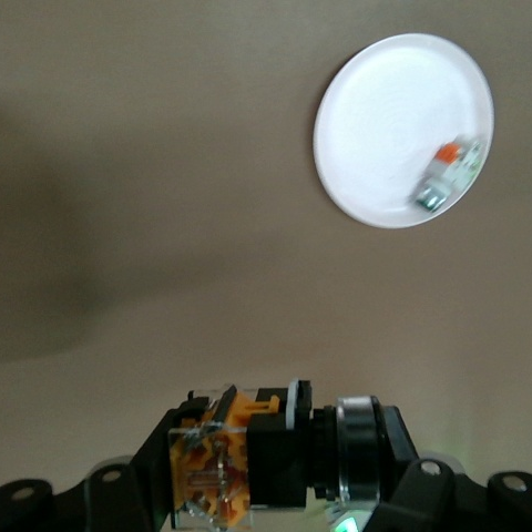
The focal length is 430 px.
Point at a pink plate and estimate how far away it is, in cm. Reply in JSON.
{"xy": [386, 122], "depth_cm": 42.6}
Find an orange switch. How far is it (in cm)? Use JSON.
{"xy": [253, 460], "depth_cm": 12.1}
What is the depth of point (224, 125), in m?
0.403
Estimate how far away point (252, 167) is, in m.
0.423
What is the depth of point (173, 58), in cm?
37.4
